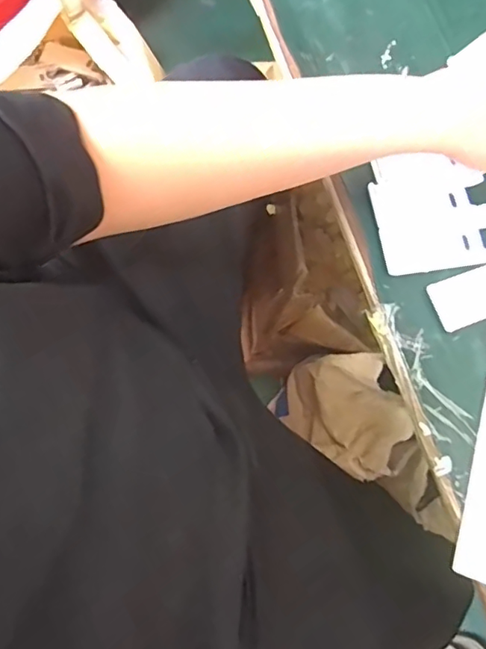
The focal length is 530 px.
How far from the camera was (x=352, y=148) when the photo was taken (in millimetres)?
360

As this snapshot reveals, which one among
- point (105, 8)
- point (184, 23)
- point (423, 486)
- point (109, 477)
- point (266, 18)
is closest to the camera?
point (109, 477)

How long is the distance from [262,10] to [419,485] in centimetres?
51.2

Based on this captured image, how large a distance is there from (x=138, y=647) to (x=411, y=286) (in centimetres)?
31.1

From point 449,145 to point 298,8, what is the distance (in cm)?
21.8

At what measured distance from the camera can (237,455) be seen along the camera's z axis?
45.7 centimetres

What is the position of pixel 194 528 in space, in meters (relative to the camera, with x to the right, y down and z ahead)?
(-0.034, 0.135, 0.369)

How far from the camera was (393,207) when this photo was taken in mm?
439

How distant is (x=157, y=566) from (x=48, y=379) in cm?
13.6

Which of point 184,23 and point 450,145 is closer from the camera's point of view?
point 450,145

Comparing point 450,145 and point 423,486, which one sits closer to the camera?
point 450,145

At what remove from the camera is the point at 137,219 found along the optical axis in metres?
0.39

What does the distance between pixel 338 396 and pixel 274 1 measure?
438mm

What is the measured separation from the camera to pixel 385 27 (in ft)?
1.55

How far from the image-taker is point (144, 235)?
0.49 m

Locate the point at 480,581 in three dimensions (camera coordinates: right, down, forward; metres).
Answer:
(0.165, 0.177, 0.404)

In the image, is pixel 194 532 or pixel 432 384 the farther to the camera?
pixel 432 384

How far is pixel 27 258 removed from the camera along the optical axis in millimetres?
319

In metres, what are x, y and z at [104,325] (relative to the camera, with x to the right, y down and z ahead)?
(-0.097, 0.000, 0.365)

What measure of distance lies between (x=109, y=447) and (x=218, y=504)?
0.12 m

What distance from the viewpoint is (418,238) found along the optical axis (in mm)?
441

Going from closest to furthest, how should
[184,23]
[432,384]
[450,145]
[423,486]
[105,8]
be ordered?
[450,145] < [432,384] < [423,486] < [105,8] < [184,23]

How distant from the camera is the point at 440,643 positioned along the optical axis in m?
0.66
